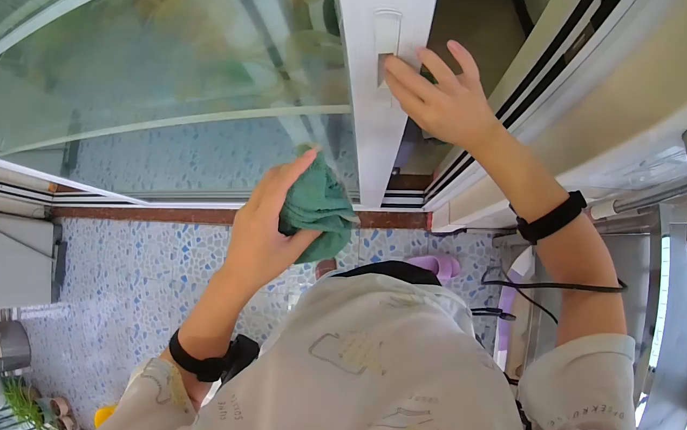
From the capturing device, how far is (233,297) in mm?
307

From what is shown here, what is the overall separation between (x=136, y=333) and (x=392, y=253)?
1374mm

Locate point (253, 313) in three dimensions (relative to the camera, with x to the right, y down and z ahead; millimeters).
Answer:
(-389, 442, 1390)

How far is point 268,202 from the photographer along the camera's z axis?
0.936 feet

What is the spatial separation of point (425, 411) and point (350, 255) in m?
1.19

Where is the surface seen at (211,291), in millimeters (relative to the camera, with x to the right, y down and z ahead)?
(-134, 81, 318)

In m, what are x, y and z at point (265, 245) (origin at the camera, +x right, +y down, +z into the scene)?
(-0.070, 0.028, 0.293)

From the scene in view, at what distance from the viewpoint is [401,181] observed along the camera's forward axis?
1.59m

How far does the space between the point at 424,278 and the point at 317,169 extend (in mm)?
287

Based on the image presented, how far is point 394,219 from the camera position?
1.43 metres

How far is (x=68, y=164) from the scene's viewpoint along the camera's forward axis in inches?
57.18

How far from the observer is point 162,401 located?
247 millimetres

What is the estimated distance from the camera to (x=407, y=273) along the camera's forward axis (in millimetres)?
496

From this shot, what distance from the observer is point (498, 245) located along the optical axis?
4.662 feet

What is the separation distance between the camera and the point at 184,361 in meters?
0.32

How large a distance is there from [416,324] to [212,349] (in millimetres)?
244

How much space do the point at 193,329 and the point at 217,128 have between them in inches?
56.11
